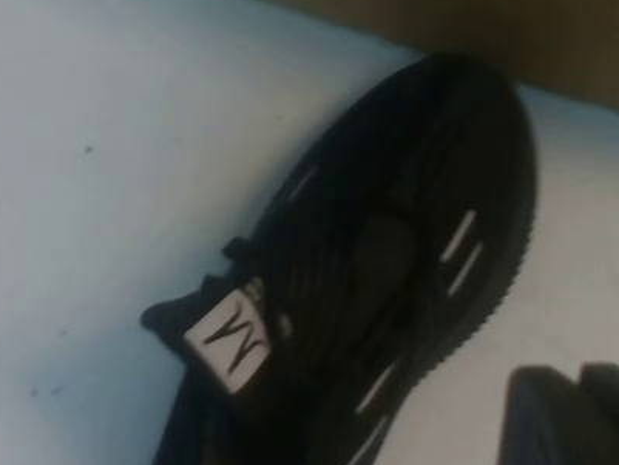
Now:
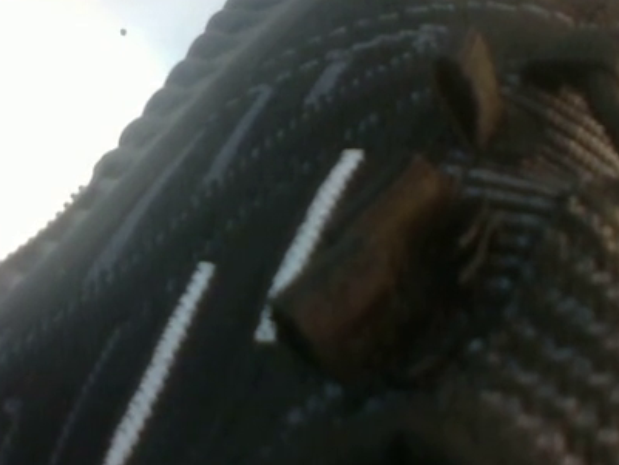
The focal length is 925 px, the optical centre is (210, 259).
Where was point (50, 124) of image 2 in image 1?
out of view
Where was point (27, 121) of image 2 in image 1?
out of view
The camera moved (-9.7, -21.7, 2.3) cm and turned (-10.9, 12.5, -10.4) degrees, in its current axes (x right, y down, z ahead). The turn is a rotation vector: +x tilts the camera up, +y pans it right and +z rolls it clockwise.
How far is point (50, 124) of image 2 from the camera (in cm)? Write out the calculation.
Match in image 1: out of view, so can't triangulate
Estimated depth ≈ 42.4 cm
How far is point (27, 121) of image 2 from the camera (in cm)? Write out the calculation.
Match in image 1: out of view, so can't triangulate
Estimated depth ≈ 42.5 cm
